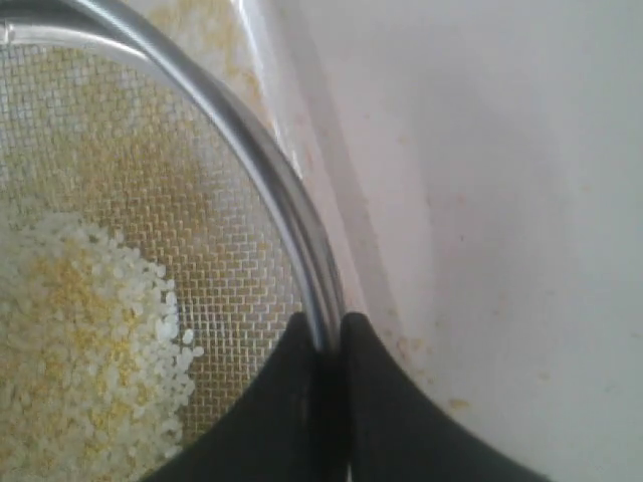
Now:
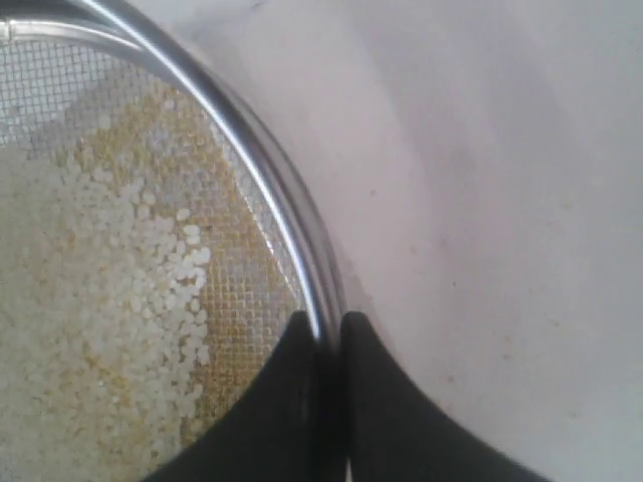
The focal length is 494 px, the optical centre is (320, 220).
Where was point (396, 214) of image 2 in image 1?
[415, 175]
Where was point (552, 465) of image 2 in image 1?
[504, 436]
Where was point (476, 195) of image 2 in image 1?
[497, 173]
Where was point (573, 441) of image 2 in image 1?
[529, 417]
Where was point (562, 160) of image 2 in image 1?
[585, 156]
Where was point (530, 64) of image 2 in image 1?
[579, 59]
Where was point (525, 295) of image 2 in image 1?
[519, 276]
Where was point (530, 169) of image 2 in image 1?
[554, 159]
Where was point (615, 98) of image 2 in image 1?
out of view
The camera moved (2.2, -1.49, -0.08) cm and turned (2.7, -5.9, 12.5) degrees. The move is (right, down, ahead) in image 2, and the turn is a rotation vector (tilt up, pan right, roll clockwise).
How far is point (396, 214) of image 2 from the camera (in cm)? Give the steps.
Same point in image 1: (415, 175)
Lens distortion: small
Without the rotation = (415, 175) rotated by (-2.7, 5.9, -12.5) degrees = (458, 172)
Shift in x = 458 - 396 = 62 px
Pixels from centre = 458 - 320 = 138 px
Depth = (focal length · move right - pixels from centre · move ahead) / shift = (494 · 2.2 - 138 · (-0.08)) / 62 = (1086.8 - (-11.04)) / 62 = 1097.84 / 62 = 17.7 cm
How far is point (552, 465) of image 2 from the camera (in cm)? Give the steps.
Same point in image 1: (504, 436)
Lens distortion: small
Without the rotation = (504, 436) rotated by (-2.7, 5.9, -12.5) degrees = (618, 422)
Shift in x = 618 - 552 = 66 px
Pixels from centre = 618 - 320 = 298 px
Depth = (focal length · move right - pixels from centre · move ahead) / shift = (494 · 2.2 - 298 · (-0.08)) / 66 = (1086.8 - (-23.84)) / 66 = 1110.64 / 66 = 16.8 cm
